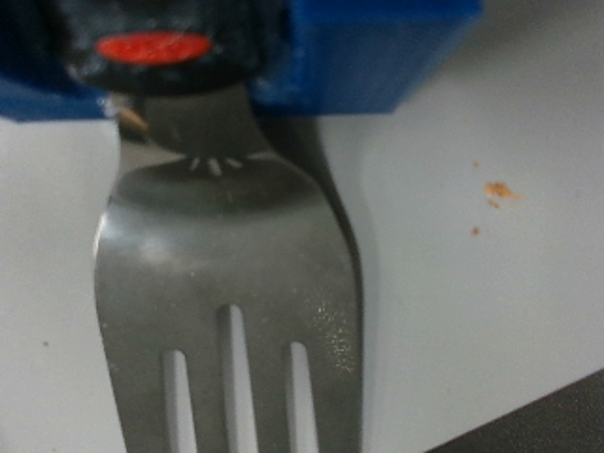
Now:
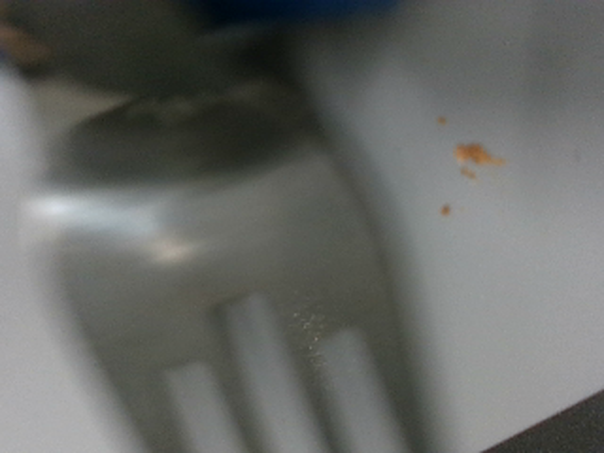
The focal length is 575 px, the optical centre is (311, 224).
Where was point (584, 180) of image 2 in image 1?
[582, 213]
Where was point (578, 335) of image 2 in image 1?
[573, 331]
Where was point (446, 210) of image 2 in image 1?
[475, 231]
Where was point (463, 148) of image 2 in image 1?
[491, 185]
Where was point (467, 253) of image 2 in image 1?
[489, 265]
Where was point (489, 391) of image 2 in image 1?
[501, 372]
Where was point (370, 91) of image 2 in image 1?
[423, 141]
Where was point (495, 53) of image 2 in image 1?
[518, 117]
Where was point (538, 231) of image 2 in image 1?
[545, 250]
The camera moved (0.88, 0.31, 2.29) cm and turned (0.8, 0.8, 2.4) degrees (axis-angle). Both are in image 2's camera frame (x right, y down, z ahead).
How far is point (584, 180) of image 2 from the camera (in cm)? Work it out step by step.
In image 1: (582, 213)
Lens distortion: small
With the camera's turn undone = (582, 213) rotated by (-0.8, -0.8, -2.4) degrees = (572, 210)
Disparity in y = 210 - 180 = 30 px
Pixels from centre = 210 - 224 = -14 px
Depth = (focal length * move down - pixels from centre * move ahead) / disparity = (575 * 0.31 - (-14) * 2.29) / 30 = (178.25 - (-32.06)) / 30 = 210.31 / 30 = 7.0 cm
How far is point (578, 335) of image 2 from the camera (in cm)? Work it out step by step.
In image 1: (573, 331)
Lens distortion: small
With the camera's turn undone = (573, 331) rotated by (-0.8, -0.8, -2.4) degrees = (568, 328)
Disparity in x = 568 - 578 = -10 px
Pixels from centre = 568 - 311 = 257 px
Depth = (focal length * move right - pixels from centre * move ahead) / disparity = (575 * 0.88 - 257 * 2.29) / (-10) = (506 - 588.53) / (-10) = -82.53 / (-10) = 8.3 cm
